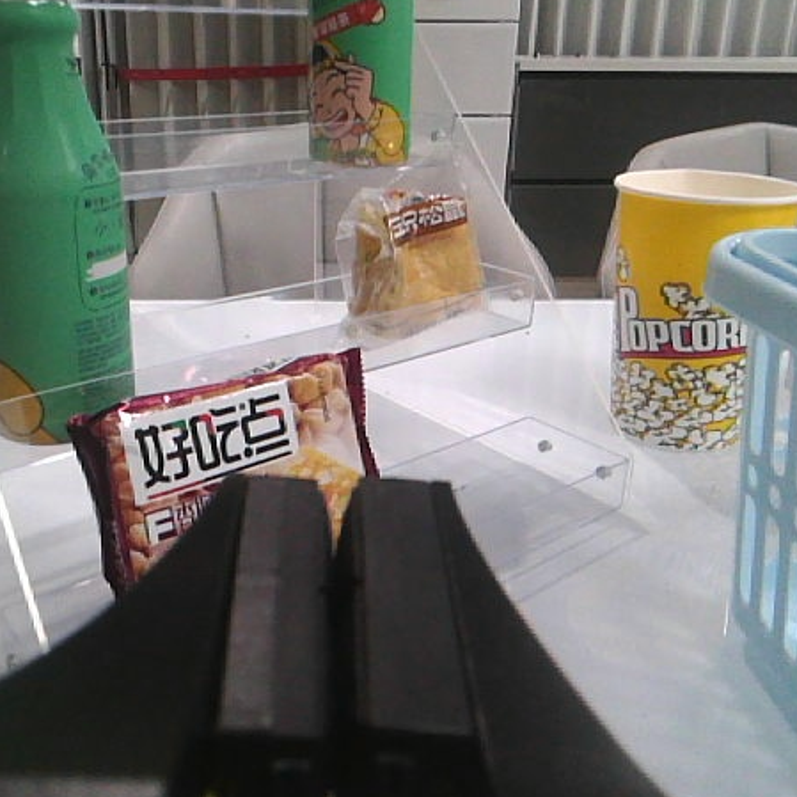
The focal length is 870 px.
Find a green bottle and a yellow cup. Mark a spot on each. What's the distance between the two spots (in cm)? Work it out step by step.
Green bottle: at (39, 185), depth ≈ 34.5 cm
Yellow cup: at (678, 347), depth ≈ 57.6 cm
Difference across the image ≈ 34.8 cm
Depth difference = 57.6 − 34.5 = 23.1 cm
Total distance = √(difference across the image² + depth difference²) = √(34.8² + 23.1²) = 41.8 cm
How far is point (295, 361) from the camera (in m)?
0.41
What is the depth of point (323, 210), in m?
1.09
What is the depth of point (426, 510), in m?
0.10
